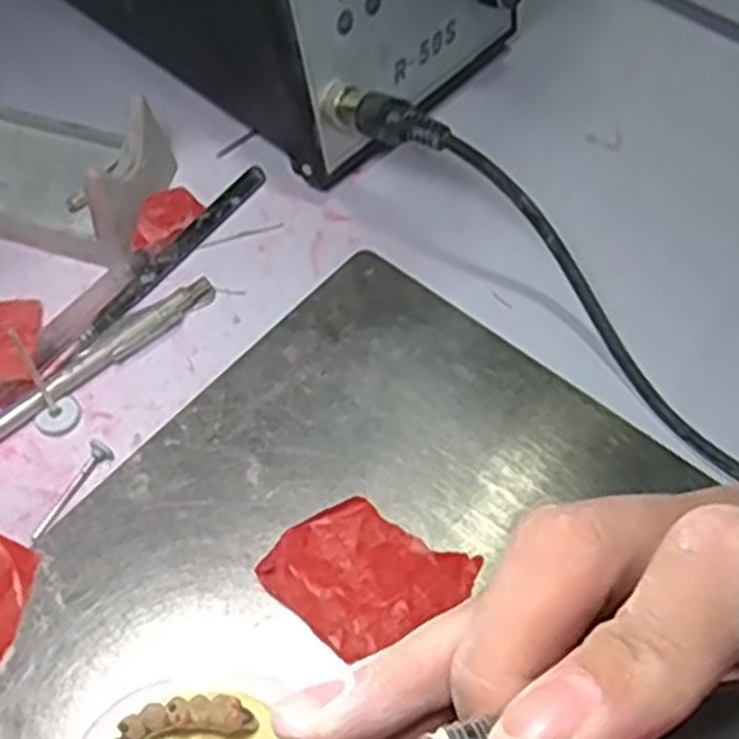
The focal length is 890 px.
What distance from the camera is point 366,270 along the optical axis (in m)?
0.39

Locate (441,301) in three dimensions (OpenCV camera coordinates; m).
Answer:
(0.030, -0.028, 0.381)

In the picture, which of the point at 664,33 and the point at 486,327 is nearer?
the point at 486,327

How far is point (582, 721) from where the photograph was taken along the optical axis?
12.8 cm

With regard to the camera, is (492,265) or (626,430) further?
(492,265)

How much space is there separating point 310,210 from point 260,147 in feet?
0.14

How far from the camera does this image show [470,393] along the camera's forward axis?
1.166ft

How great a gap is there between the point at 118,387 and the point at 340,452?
0.300 ft

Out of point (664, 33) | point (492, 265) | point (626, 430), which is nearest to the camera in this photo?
point (626, 430)

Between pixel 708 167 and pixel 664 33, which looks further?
pixel 664 33

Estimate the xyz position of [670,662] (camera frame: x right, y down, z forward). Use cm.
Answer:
(4.5, 4.4, 13.1)

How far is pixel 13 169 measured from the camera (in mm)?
396

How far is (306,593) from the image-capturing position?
0.30 meters

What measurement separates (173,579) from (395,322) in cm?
14.0

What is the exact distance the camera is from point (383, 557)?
12.27 inches

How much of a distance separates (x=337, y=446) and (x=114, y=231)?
0.423ft

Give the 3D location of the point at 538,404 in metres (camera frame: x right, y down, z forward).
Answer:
(0.067, 0.014, 0.357)

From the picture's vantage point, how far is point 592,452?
34.5cm

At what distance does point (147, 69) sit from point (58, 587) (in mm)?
261

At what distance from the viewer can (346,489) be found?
1.073ft

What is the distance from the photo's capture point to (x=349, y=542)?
1.029ft

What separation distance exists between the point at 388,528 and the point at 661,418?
0.390 feet

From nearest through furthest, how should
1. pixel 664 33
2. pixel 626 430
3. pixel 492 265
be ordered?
pixel 626 430, pixel 492 265, pixel 664 33
